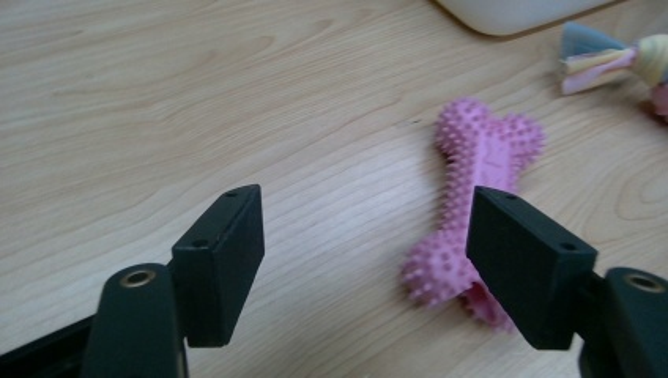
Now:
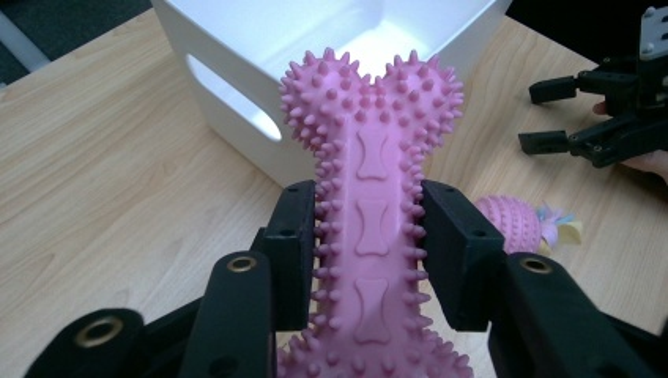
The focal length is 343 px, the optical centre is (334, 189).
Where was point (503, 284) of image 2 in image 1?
on the gripper
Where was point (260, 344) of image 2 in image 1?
on the gripper
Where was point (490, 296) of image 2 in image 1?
on the gripper
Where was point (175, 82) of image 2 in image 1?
out of view
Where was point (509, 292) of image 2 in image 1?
on the gripper
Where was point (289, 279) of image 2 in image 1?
on the gripper
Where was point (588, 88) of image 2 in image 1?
out of view
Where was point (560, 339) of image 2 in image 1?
on the gripper
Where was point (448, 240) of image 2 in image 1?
on the gripper
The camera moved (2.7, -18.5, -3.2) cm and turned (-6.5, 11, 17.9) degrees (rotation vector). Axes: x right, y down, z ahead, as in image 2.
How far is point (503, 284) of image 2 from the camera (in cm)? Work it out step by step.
Same point in image 1: it moves with the camera, so can't triangulate
Depth by eye ≈ 6.7 cm
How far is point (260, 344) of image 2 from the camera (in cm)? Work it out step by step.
Same point in image 1: it moves with the camera, so can't triangulate
Depth by eye ≈ 4.8 cm
